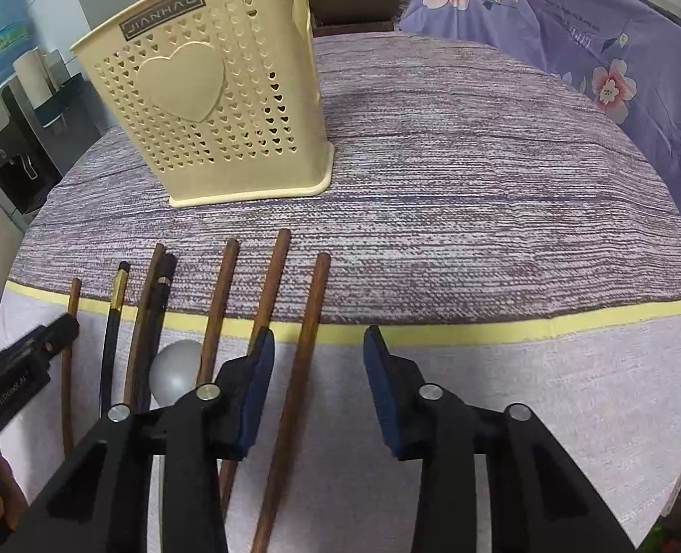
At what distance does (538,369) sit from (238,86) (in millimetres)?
205

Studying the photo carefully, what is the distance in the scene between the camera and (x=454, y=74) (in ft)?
0.934

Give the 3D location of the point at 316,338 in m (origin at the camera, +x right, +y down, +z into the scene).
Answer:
(-0.011, 0.030, 0.146)

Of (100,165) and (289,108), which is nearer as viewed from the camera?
(289,108)

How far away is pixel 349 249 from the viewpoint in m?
0.171

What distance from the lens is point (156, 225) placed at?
206mm

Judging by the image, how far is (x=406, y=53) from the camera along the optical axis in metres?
0.334

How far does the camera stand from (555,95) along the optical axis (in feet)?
0.818

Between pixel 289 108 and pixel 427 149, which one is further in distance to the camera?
pixel 427 149

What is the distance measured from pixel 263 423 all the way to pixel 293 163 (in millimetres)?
147

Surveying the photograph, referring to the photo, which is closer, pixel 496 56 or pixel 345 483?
pixel 345 483

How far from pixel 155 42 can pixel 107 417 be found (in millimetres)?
166

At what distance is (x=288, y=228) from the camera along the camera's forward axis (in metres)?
0.185

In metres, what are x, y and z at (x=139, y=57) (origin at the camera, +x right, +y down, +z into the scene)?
(-0.105, -0.116, 0.104)

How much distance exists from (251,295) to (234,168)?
0.086 m

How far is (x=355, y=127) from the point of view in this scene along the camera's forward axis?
239 mm

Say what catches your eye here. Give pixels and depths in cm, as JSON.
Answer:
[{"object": "brown chopsticks", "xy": [303, 369], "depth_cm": 13.6}, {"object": "cream basket", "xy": [218, 109], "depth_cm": 14.2}, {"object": "spoon", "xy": [176, 365], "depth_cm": 14.0}]

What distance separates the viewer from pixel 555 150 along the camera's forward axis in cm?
19.7
